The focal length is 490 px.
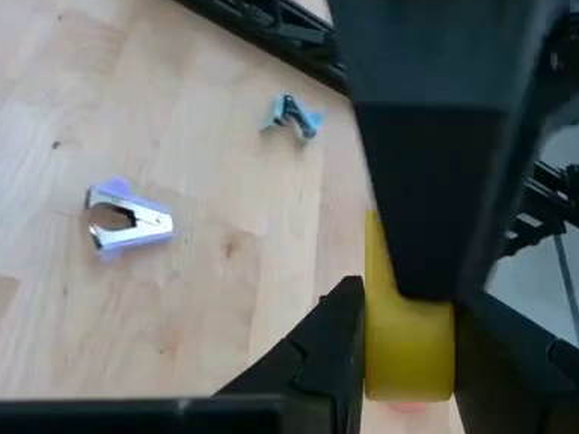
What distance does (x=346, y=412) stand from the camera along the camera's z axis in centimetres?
6.9

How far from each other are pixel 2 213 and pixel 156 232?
0.273 ft

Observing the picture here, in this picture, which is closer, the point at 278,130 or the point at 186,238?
the point at 186,238

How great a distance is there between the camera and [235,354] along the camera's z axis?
13.04 inches

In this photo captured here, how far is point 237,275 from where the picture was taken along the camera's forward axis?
35.9 cm

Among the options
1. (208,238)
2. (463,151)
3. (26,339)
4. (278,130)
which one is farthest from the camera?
(278,130)

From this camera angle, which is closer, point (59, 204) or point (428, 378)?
point (428, 378)

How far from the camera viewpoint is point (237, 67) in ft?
1.50

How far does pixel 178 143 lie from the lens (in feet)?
1.26

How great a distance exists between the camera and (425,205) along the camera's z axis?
0.08m

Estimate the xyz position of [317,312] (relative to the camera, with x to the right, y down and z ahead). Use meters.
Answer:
(0.005, 0.017, 0.087)

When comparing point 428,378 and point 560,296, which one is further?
point 560,296

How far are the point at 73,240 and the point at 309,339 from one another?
0.893ft

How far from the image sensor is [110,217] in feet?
1.05

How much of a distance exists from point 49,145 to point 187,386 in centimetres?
17.7

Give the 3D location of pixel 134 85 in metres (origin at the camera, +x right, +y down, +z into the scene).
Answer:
(-0.116, -0.101, 0.389)

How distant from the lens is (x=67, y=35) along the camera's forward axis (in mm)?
379

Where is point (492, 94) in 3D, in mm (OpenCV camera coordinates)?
(33, -20, 75)

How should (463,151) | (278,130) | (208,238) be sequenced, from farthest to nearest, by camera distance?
(278,130), (208,238), (463,151)

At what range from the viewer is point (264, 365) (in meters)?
0.07

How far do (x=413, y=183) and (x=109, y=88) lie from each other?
342mm

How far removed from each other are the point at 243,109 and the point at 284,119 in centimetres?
3.7

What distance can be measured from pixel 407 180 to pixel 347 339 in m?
0.03
